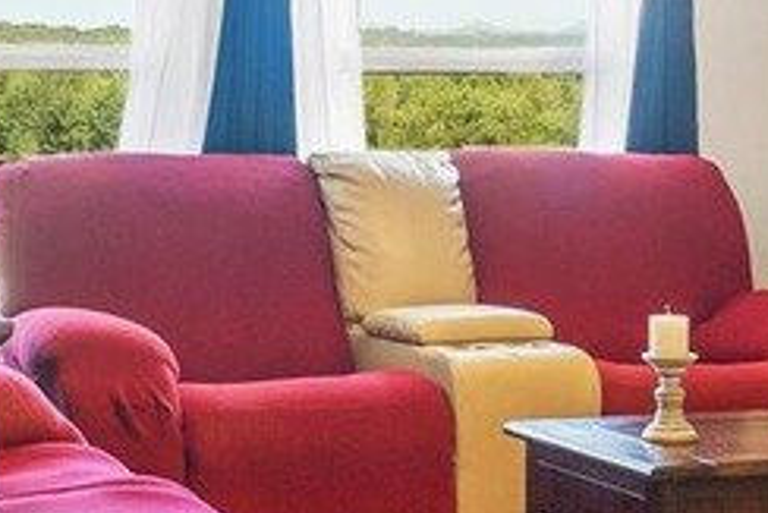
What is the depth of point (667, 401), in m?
5.074
